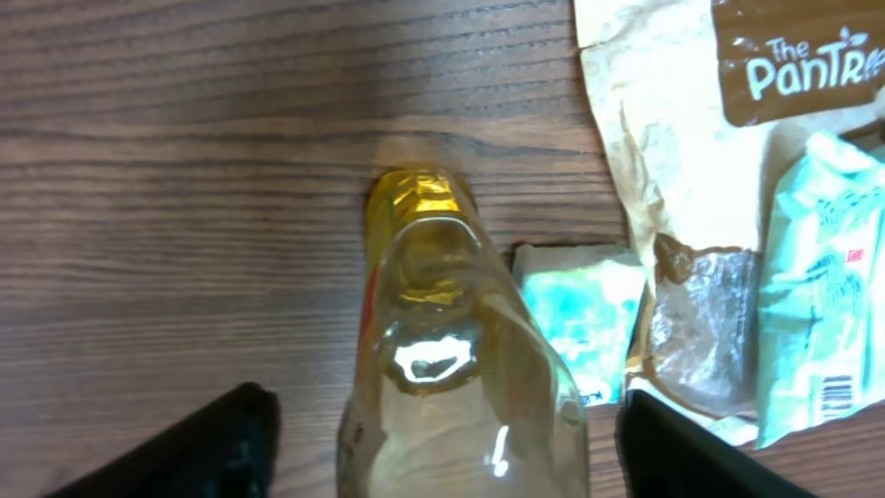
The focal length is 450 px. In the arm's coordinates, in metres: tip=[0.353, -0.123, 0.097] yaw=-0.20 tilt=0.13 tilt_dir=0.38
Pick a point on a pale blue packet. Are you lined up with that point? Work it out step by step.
Pale blue packet: pixel (822, 296)
Going straight down, the gripper lands at: (415, 236)
Error right in the picture ≈ 0.143 m
Error up in the picture ≈ -0.007 m
Picture right, in the arm's axes = (cos(yaw), sin(yaw)) = (cos(-0.20), sin(-0.20)) = (0.980, -0.199)
Picture up, in the arm's axes = (-sin(yaw), cos(yaw)) = (0.199, 0.980)
Move = error right * picture right + error up * picture up = 0.143 * (0.980, -0.199) + (-0.007) * (0.199, 0.980) = (0.139, -0.035) m
Goal = tip + move = (0.353, -0.123) + (0.139, -0.035) = (0.492, -0.158) m
Distance to move = sqrt(0.139^2 + (-0.035)^2) = 0.143 m
Lined up (within 0.02 m)? 0.143 >= 0.02, so no
